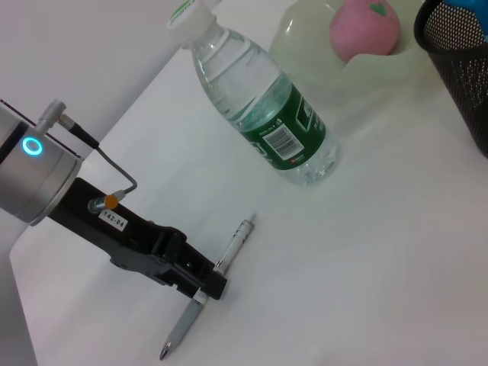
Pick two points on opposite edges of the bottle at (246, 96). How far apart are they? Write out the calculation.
Real span ≈ 5.5 cm
Edge pixels: (224, 116), (278, 69)
Span in pixels = sqrt((278 - 224)^2 + (116 - 69)^2) = 72 px
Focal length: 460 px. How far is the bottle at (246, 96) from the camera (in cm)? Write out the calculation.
Distance = focal length * real span / span in pixels = 460 * 5.5 / 72 = 35.1 cm
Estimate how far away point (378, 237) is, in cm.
32.9
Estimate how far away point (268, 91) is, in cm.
34.7
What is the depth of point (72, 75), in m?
0.81
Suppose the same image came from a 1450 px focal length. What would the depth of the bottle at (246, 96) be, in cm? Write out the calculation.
Distance = focal length * real span / span in pixels = 1450 * 5.5 / 72 = 110.8 cm
